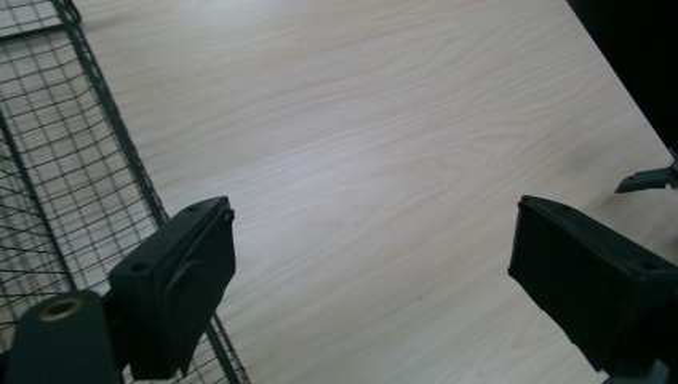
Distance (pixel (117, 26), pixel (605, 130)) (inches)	20.9
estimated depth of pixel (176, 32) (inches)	12.4
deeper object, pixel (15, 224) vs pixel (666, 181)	pixel (666, 181)
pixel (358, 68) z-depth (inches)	13.9
